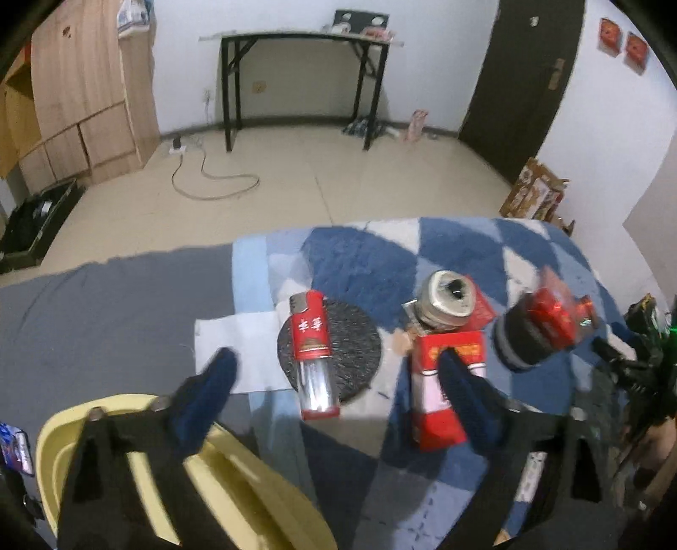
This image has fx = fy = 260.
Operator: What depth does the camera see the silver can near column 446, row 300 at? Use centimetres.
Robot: about 19 cm
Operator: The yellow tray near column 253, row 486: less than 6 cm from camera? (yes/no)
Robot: no
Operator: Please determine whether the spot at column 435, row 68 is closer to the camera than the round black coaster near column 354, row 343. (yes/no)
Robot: no
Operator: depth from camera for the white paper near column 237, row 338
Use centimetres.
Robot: about 20 cm
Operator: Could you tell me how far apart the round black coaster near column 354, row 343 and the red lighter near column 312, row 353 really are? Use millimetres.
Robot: about 31 mm
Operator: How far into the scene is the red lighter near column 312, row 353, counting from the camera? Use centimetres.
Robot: about 15 cm
